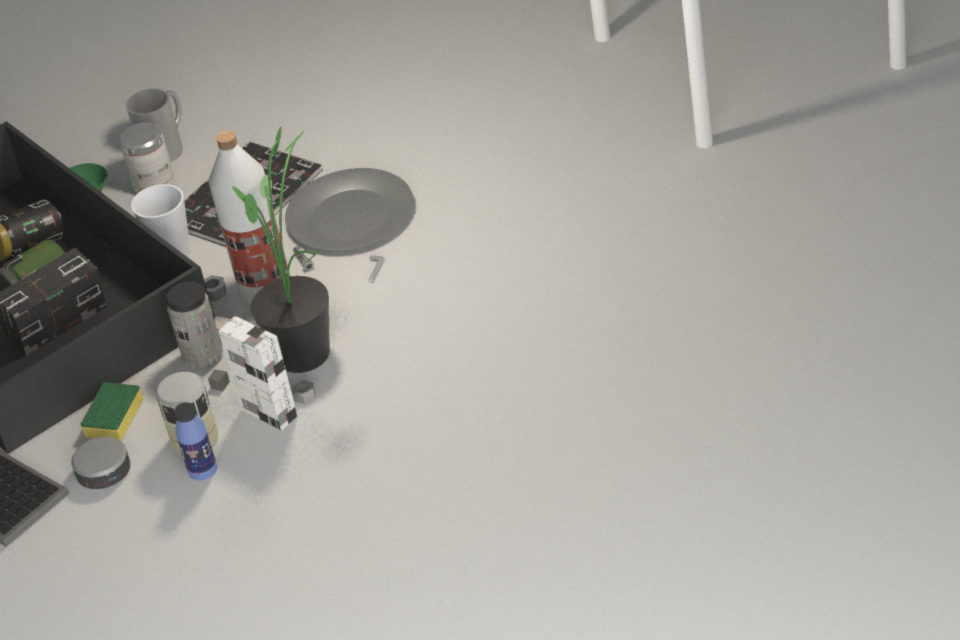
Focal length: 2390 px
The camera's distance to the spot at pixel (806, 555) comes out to 3.29 meters.
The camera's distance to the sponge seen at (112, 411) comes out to 3.67 meters.
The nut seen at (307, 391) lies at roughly 3.67 meters from the camera.
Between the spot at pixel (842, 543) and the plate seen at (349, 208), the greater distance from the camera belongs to the plate seen at (349, 208).
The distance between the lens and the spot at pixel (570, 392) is 3.61 meters.
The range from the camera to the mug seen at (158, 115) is 4.13 meters.
